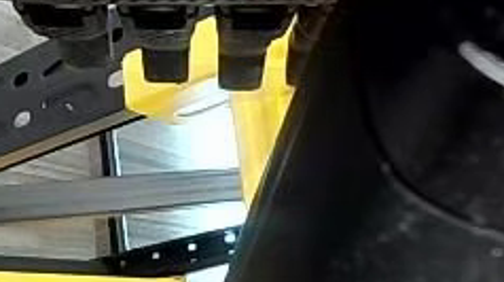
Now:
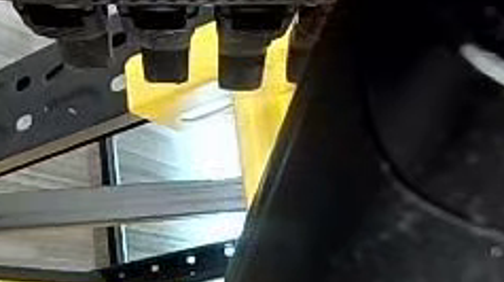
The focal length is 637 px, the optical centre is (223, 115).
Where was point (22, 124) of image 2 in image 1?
[20, 120]
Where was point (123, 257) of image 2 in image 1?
[125, 245]
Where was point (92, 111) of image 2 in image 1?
[90, 107]
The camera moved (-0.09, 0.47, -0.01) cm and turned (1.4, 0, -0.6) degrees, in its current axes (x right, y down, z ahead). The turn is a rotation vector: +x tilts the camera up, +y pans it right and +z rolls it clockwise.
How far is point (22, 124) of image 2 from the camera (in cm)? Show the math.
Same point in image 1: (20, 120)
Lens distortion: small
Without the rotation = (20, 120) rotated by (-1.4, 0, 0.6) degrees = (20, 133)
Parallax in y = 133 − 124 = 9 px, too small to triangulate
Depth ≈ 29.7 cm
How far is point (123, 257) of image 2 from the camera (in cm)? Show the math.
Same point in image 1: (125, 245)
Lens distortion: small
Without the rotation = (125, 245) rotated by (-1.4, 0, 0.6) degrees = (123, 260)
Parallax in y = 260 − 257 = 3 px, too small to triangulate
Depth ≈ 83.5 cm
